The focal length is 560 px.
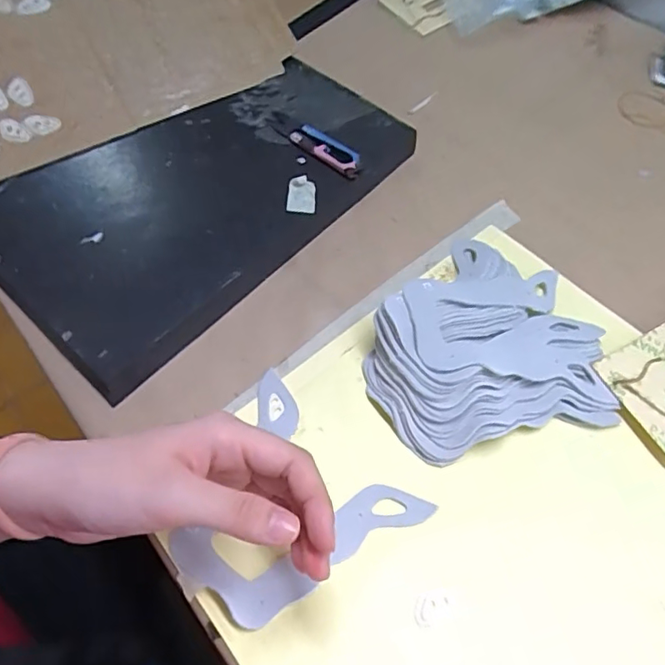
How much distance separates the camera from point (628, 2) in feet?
1.820

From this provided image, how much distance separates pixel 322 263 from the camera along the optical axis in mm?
399

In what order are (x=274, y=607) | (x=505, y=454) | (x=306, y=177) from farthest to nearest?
(x=306, y=177) > (x=505, y=454) > (x=274, y=607)

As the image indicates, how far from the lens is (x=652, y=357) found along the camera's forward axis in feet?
1.153

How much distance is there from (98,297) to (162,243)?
0.056m

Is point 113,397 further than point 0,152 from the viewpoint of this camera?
No

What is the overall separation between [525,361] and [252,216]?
8.22 inches

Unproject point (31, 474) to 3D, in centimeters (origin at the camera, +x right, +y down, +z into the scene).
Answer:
(-13.3, 6.3, 24.6)

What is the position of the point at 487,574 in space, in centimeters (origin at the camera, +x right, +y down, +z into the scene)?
(8.3, 13.0, 29.9)

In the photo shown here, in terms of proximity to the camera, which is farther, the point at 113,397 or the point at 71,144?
the point at 71,144

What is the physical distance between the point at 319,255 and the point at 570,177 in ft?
0.712

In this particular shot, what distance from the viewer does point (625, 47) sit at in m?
0.509

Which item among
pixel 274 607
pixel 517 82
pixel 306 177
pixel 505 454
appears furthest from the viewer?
pixel 517 82

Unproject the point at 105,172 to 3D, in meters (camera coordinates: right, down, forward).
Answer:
(-0.166, -0.117, 0.408)

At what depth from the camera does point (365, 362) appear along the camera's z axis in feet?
1.186

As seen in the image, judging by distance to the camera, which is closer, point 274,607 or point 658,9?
point 274,607

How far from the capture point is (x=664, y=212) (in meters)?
0.425

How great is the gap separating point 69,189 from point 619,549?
42.6cm

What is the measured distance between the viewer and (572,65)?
50.7 cm

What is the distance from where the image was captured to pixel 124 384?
0.345m

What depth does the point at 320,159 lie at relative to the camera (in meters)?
0.419

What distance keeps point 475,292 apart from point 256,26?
33.3 centimetres

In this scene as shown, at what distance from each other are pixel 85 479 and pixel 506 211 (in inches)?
13.27
